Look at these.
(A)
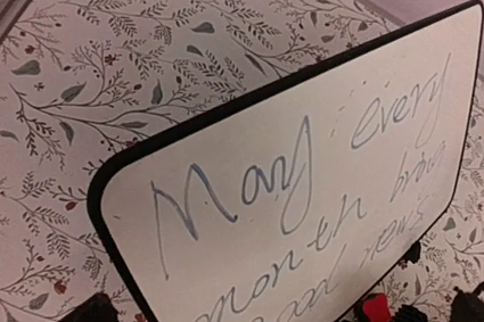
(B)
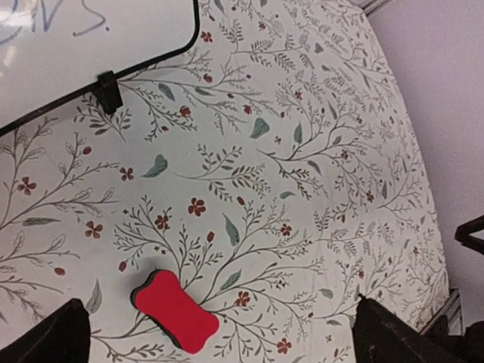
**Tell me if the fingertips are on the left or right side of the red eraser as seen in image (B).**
Right.

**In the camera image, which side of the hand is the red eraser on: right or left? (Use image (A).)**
Right.

